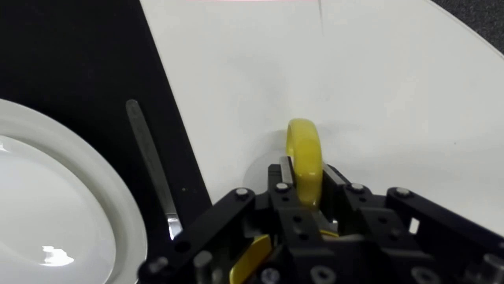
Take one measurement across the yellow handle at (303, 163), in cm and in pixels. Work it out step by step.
Real size ≈ 1.6 cm
Opposite edges: (293, 165), (322, 162)
Size in pixels = √((322 - 293)² + (165 - 162)²) = 29 px
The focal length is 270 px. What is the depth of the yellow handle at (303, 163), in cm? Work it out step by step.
Distance = focal length × real size / size in pixels = 270 × 1.6 / 29 = 14.9 cm
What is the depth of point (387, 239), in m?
0.085
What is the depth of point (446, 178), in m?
0.232
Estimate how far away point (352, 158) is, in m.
0.230
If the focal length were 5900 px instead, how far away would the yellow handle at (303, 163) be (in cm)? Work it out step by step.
Distance = focal length × real size / size in pixels = 5900 × 1.6 / 29 = 325.5 cm
